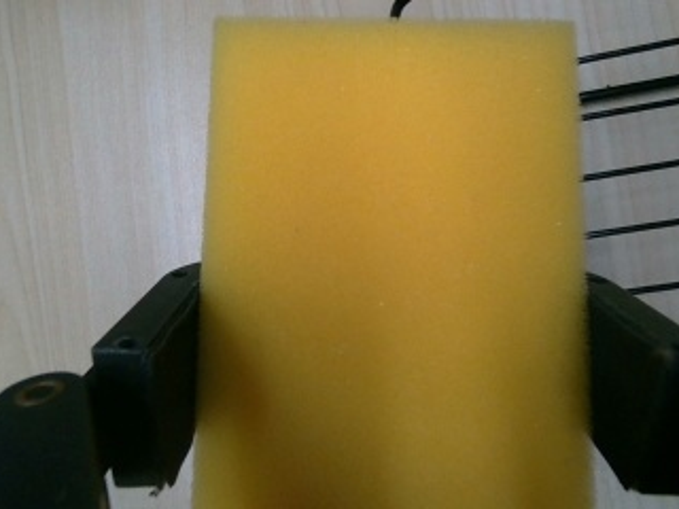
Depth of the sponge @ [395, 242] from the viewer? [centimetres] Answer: 6.9 cm
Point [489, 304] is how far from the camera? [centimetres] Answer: 6.9 cm
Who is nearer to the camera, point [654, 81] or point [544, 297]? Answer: Point [544, 297]
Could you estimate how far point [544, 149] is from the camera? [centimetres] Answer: 7.0 cm
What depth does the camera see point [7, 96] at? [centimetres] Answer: 19.9 cm
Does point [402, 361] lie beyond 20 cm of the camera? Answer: No
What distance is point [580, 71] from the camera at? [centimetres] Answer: 17.3 cm
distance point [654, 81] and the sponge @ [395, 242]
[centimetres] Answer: 15.9 cm
